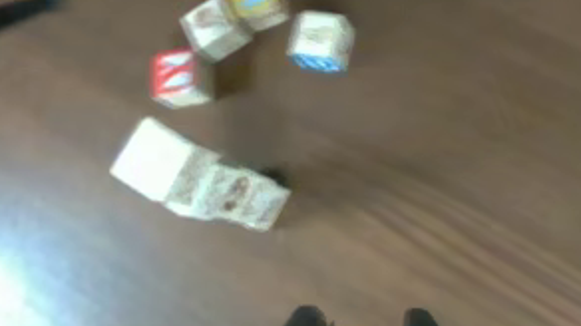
Weighing the spot at pixel x=293, y=265 against the spot at pixel x=18, y=277 for camera distance, the nearer is the spot at pixel x=293, y=265.
The range from the camera to the spot at pixel x=124, y=223 is 18.8 inches.
Along the camera's viewing axis, the spot at pixel x=217, y=18 is 17.6 inches out.
The distance separating the spot at pixel x=293, y=265 and the spot at pixel x=289, y=158 is roughly 2.8 inches.
By my estimate, the spot at pixel x=295, y=74 is 17.9 inches from the camera.
